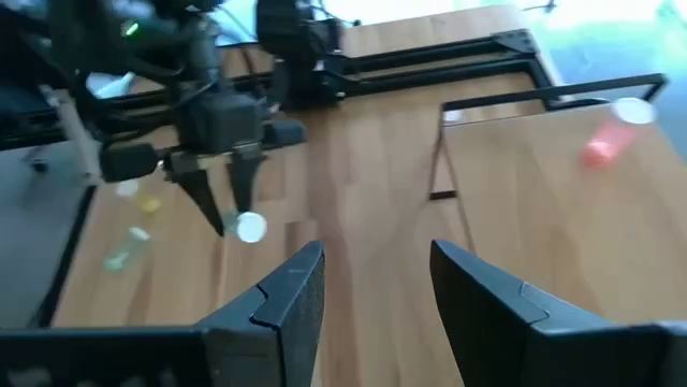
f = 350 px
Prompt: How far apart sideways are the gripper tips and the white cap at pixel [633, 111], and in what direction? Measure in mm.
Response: 208mm right

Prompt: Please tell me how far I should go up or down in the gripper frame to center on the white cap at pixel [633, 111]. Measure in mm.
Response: 21mm up

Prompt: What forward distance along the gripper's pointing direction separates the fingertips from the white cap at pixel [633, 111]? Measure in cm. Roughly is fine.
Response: 18cm

